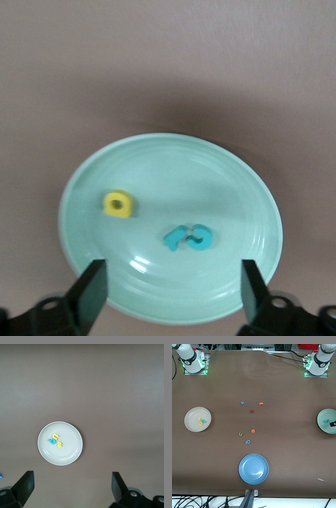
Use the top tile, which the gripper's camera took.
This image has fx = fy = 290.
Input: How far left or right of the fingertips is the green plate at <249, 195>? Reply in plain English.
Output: Measured sideways from the fingers, the position of the green plate at <249, 195> is 6.0 centimeters to the right.
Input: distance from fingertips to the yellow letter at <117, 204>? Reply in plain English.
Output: The gap between the jaw tips and the yellow letter at <117, 204> is about 12.1 centimeters.
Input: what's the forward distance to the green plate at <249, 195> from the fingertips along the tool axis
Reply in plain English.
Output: In the gripper's forward direction, the gap from the tips to the green plate at <249, 195> measures 9.0 centimeters.
